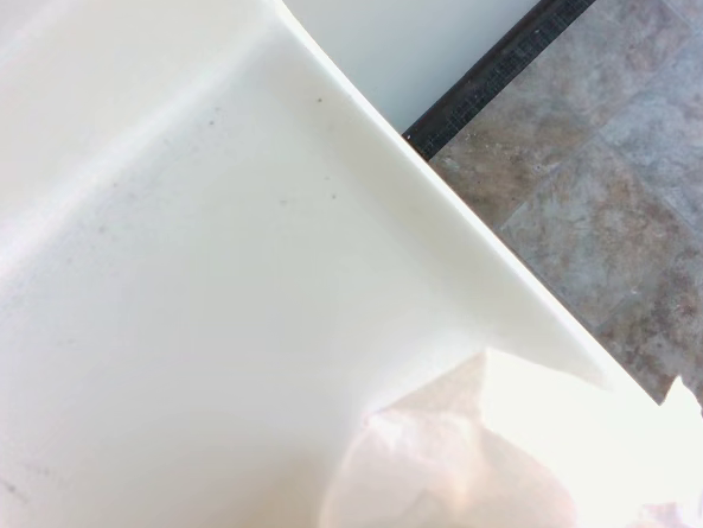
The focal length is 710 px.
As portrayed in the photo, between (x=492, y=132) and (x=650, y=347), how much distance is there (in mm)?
392

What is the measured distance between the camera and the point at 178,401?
0.161 metres

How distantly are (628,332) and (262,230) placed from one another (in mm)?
992

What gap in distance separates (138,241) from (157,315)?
0.017 m

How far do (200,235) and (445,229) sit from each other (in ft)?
0.185

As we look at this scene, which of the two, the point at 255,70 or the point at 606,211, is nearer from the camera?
the point at 255,70

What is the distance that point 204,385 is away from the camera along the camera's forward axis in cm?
16.1

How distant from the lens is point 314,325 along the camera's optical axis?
0.535 ft

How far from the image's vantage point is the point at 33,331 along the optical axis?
6.30 inches

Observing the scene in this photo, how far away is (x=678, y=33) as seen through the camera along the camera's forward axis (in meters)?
1.078

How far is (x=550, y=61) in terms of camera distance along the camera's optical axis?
3.485 ft

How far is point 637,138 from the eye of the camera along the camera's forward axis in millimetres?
1062

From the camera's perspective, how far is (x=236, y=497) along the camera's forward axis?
161mm

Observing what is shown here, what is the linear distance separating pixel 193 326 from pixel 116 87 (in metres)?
0.056

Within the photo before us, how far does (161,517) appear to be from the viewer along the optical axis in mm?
160

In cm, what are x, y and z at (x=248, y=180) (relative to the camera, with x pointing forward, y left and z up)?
(16.4, 2.4, 1.9)

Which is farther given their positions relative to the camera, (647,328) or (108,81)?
(647,328)

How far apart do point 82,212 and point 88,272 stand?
0.044 feet

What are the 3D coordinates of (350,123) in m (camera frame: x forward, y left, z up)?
(0.165, 0.000, 0.032)

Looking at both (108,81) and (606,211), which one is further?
(606,211)

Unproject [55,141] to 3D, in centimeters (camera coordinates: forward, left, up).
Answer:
(15.7, 6.5, 2.7)
